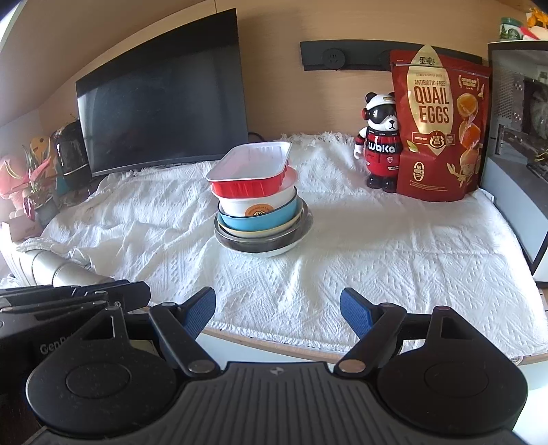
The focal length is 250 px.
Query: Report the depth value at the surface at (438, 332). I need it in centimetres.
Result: About 6.5cm
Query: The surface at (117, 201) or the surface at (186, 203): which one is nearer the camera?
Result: The surface at (186, 203)
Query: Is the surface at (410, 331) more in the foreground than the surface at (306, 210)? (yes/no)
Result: Yes
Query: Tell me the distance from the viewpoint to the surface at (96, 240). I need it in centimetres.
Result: About 57.8cm
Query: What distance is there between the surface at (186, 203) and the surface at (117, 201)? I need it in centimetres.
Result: About 30.3cm
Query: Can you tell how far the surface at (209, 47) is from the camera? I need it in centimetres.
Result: About 53.0cm
